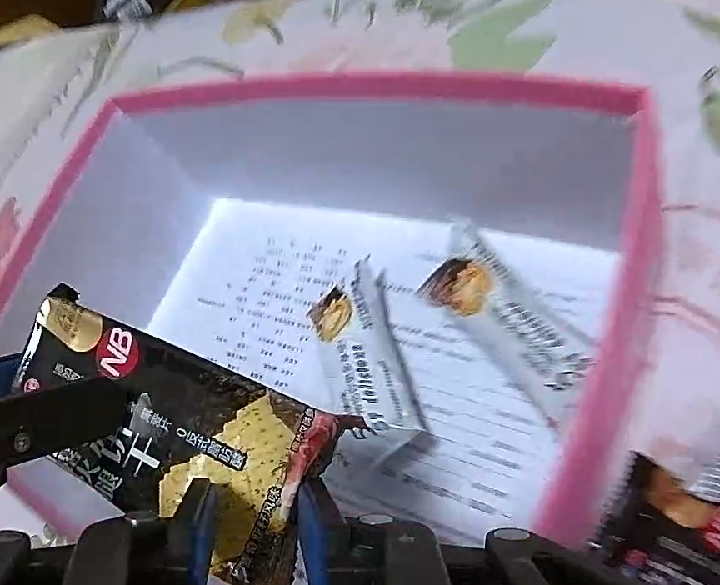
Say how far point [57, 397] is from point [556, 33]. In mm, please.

They're about 342 mm apart.

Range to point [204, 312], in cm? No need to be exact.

Roughly 36 cm from the viewpoint.

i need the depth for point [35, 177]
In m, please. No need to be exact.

I'd estimate 0.56 m.

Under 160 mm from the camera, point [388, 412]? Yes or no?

no

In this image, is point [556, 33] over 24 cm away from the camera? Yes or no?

yes

